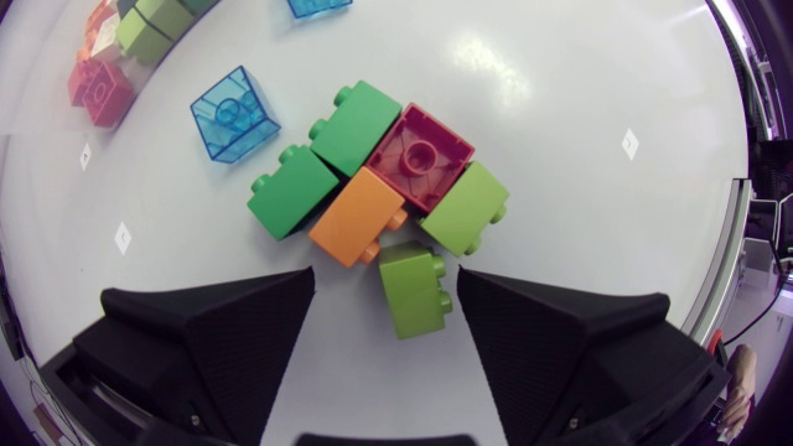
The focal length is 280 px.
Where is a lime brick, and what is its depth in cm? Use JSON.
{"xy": [465, 209], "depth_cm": 9.8}
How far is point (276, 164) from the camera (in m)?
0.125
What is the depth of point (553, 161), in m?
0.130
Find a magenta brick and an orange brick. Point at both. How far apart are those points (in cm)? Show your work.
Magenta brick: pixel (421, 154), depth: about 11.0 cm
Orange brick: pixel (361, 216), depth: about 9.6 cm
Difference in the image plane: about 3.3 cm
Depth difference = 11.0 - 9.6 = 1.4 cm
Straight-line distance = sqrt(difference in the image plane^2 + depth difference^2) = sqrt(3.3^2 + 1.4^2) = 3.6 cm
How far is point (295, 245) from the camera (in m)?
0.127
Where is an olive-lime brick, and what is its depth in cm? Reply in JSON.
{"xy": [411, 288], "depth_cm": 9.8}
